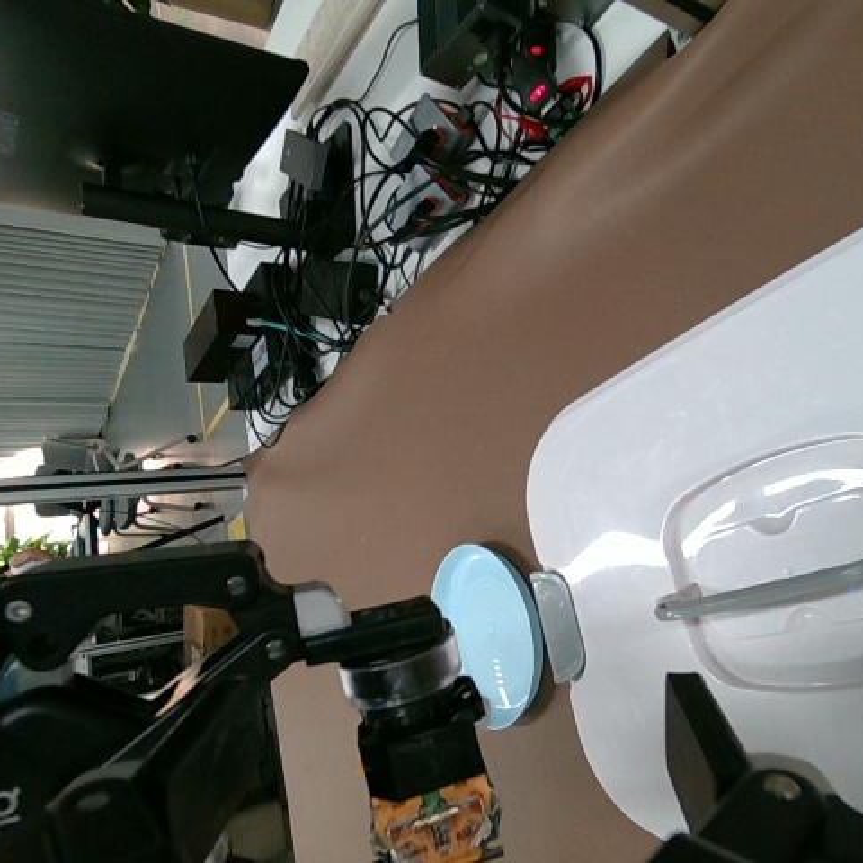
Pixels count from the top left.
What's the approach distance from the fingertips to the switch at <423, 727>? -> about 5.6 cm
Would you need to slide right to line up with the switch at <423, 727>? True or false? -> false
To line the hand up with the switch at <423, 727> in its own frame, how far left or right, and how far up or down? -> left by 1.5 cm, then down by 4.2 cm
